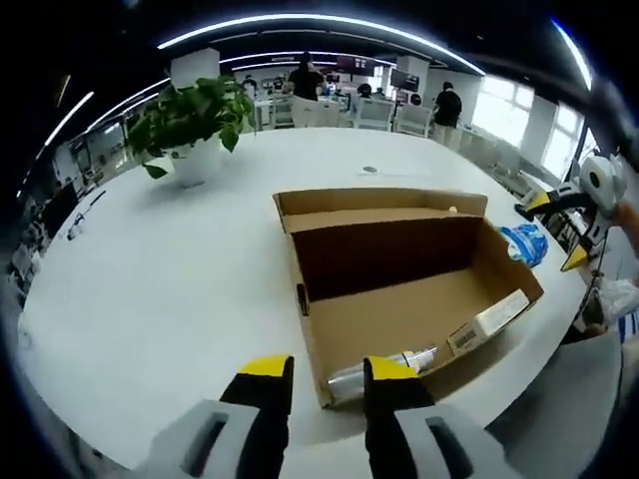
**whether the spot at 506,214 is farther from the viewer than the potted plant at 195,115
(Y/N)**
Y

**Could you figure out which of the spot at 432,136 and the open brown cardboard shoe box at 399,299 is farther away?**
spot at 432,136

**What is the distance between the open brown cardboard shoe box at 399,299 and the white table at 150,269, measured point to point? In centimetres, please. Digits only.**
39.6

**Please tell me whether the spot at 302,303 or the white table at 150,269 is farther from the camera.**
white table at 150,269

